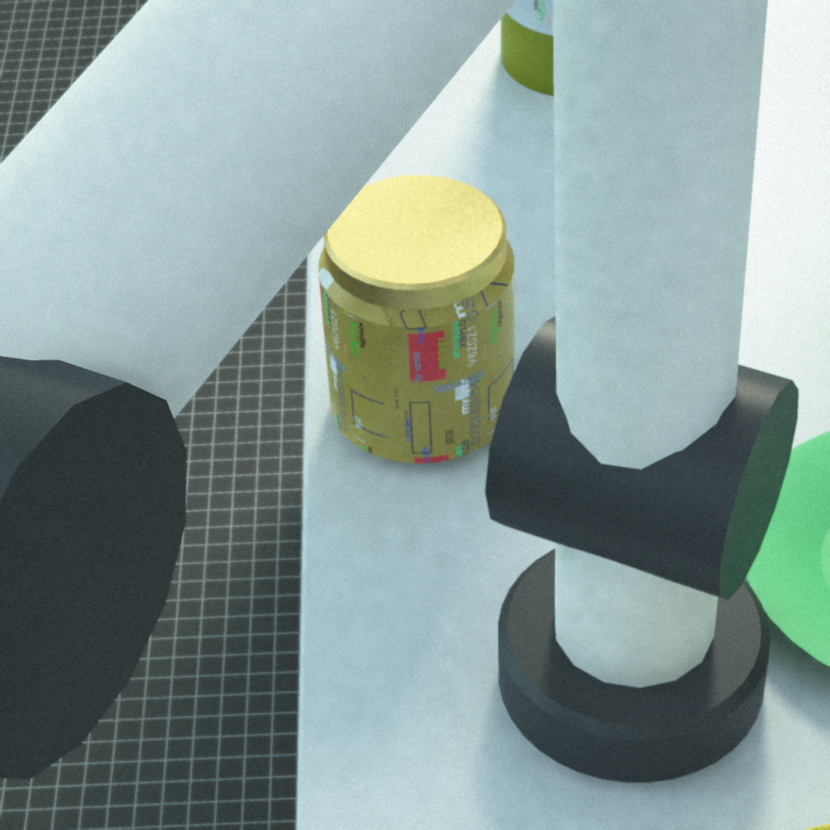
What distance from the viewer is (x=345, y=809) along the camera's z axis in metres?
0.788

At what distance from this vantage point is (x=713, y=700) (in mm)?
776

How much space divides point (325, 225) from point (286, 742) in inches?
51.67

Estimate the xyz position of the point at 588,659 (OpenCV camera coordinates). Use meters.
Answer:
(0.067, 0.095, 0.782)

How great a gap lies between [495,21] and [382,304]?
0.394 metres

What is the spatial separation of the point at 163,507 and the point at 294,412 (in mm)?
1588

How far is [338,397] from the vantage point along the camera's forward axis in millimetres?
918

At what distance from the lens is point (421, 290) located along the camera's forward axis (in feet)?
2.790

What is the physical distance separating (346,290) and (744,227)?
26.3 cm

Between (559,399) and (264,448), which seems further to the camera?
(264,448)

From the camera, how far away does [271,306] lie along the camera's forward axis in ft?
6.989

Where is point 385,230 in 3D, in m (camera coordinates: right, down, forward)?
(-0.013, -0.080, 0.877)

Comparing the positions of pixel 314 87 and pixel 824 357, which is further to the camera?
pixel 824 357

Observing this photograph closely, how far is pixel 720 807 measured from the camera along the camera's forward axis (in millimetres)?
782

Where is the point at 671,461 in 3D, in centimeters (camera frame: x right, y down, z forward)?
(8.8, 1.6, 69.4)

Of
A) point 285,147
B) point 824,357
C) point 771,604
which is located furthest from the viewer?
point 824,357

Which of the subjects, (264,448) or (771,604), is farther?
(264,448)

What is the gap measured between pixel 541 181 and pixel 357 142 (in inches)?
25.42

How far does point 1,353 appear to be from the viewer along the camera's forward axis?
0.397m

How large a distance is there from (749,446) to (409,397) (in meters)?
0.233

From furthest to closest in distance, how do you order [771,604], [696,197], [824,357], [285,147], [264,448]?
[264,448]
[824,357]
[771,604]
[696,197]
[285,147]

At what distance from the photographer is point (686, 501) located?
0.692m

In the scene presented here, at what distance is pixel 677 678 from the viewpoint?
0.784 m
